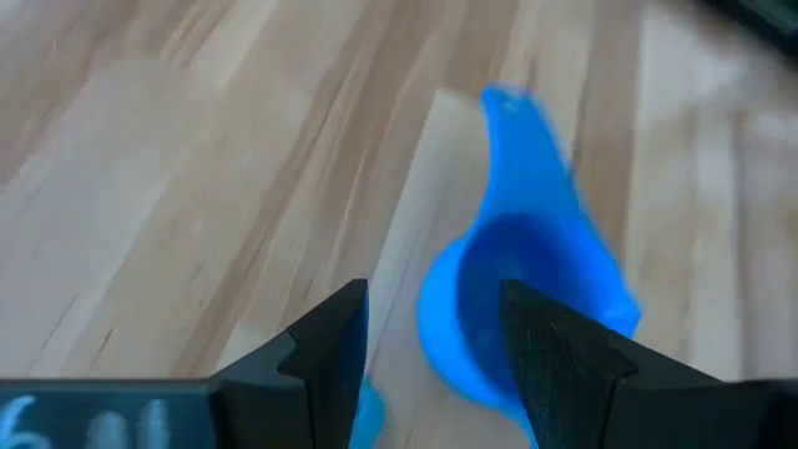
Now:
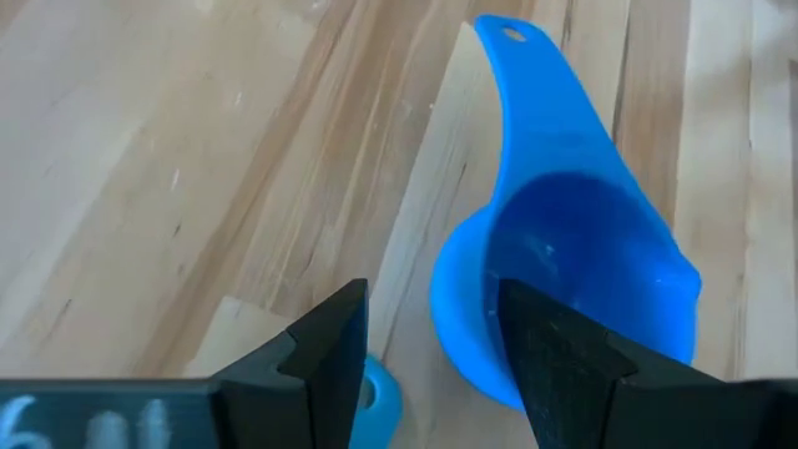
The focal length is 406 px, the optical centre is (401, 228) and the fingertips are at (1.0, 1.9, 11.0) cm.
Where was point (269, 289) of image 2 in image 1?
[274, 316]
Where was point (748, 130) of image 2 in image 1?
[695, 168]
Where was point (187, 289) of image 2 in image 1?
[207, 318]
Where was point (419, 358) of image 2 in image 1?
[402, 372]
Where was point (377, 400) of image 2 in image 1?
[362, 411]
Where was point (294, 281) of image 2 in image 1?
[294, 309]
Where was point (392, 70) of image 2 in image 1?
[376, 132]
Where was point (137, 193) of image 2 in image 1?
[166, 237]
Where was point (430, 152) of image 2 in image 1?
[409, 202]
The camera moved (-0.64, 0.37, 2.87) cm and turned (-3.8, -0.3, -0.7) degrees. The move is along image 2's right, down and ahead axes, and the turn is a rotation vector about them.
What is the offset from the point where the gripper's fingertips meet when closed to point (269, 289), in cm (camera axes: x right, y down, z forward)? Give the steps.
In image 1: (274, 316)
Lens distortion: small
Corrected for the turn = (274, 316) rotated by (3.8, 0.3, 0.7) degrees = (277, 287)
Disparity in x = 277 - 269 = 8 px, too small to triangulate
Depth: about 12.7 cm
Right of the camera = (x - centre x) * depth / focal length = (269 - 401) * 12.7 / 406 = -4.1 cm
Down from the camera = (y - centre y) * depth / focal length = (289 - 228) * 12.7 / 406 = 1.9 cm
Offset = (right, down, depth) - fingertips = (-4.1, 1.9, 12.7) - (1.0, 1.9, 11.0) = (-5.1, 0.0, 1.7) cm
Between the fingers? no
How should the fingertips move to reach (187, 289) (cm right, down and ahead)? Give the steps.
In image 1: (207, 318)
Lens distortion: small
Corrected for the turn = (207, 318) rotated by (3.8, 0.3, 0.7) degrees = (211, 288)
Disparity in x = 211 - 187 = 24 px
Pixels from centre = 211 - 401 = -190 px
Depth = (focal length * move right - pixels from centre * move ahead) / disparity = (406 * (-0.64) - (-190) * 2.87) / 24 = (-259.84 - (-545.3)) / 24 = 285.46 / 24 = 11.9 cm
Right of the camera = (x - centre x) * depth / focal length = (187 - 401) * 11.9 / 406 = -6.3 cm
Down from the camera = (y - centre y) * depth / focal length = (289 - 228) * 11.9 / 406 = 1.8 cm
Offset = (right, down, depth) - fingertips = (-6.3, 1.8, 11.9) - (1.0, 1.9, 11.0) = (-7.3, -0.1, 0.9) cm
Between the fingers? no
